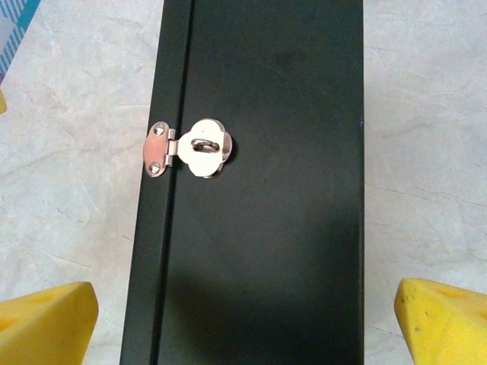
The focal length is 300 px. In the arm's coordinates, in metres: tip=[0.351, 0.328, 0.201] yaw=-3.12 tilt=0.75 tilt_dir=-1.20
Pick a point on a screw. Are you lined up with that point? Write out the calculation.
Screw: at (160, 127)
Where the gripper would land if it went straight down: (253, 292)
Error right in the image ~ -0.036 m
Error up in the image ~ 0.063 m
Image right, in the arm's axes = (cos(yaw), sin(yaw)) = (cos(-3.12), sin(-3.12)) = (-1.000, -0.022)
Image up, in the arm's axes = (-sin(yaw), cos(yaw)) = (0.022, -1.000)
Move = error right * image right + error up * image up = -0.036 * (-1.000, -0.022) + 0.063 * (0.022, -1.000) = (0.037, -0.062) m
New position = tip + move = (0.351, 0.328) + (0.037, -0.062) = (0.388, 0.266) m
Length of the move = sqrt(0.037**2 + (-0.062)**2) = 0.072 m
Lined up (within 0.02 m)? 0.072 >= 0.02, so no
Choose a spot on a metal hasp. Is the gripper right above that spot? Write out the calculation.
Metal hasp: at (203, 148)
Where the gripper would land if it went straight down: (253, 292)
Error right in the image ~ -0.016 m
Error up in the image ~ 0.051 m
Image right, in the arm's axes = (cos(yaw), sin(yaw)) = (cos(-3.12), sin(-3.12)) = (-1.000, -0.022)
Image up, in the arm's axes = (-sin(yaw), cos(yaw)) = (0.022, -1.000)
Move = error right * image right + error up * image up = -0.016 * (-1.000, -0.022) + 0.051 * (0.022, -1.000) = (0.017, -0.051) m
New position = tip + move = (0.351, 0.328) + (0.017, -0.051) = (0.368, 0.277) m
Length of the move = sqrt(0.017**2 + (-0.051)**2) = 0.054 m
Lined up (within 0.02 m)? 0.054 >= 0.02, so no
